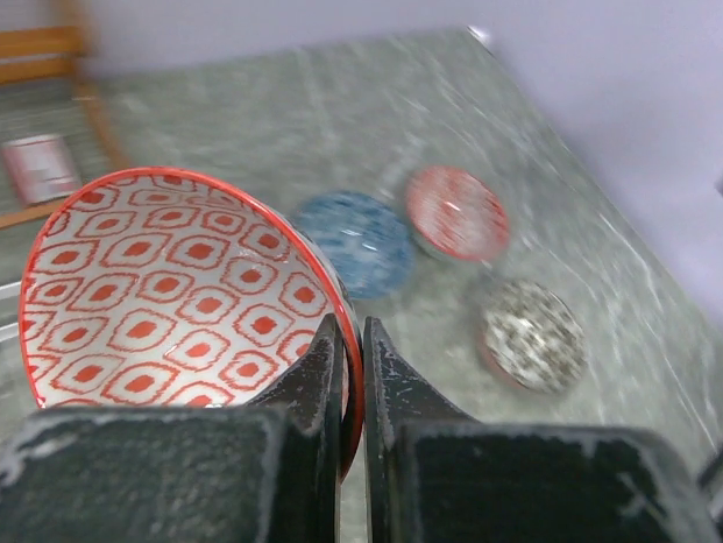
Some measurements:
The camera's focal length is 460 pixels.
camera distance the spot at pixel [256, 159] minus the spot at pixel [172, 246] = 35.4 cm
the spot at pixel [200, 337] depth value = 17.7 cm
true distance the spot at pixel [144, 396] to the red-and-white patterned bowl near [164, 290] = 4.0 cm
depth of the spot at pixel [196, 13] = 50.8 cm
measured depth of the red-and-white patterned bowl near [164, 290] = 17.2 cm
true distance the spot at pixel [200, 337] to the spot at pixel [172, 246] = 3.7 cm
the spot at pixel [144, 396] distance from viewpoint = 16.8 cm
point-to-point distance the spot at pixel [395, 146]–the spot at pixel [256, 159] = 18.4 cm
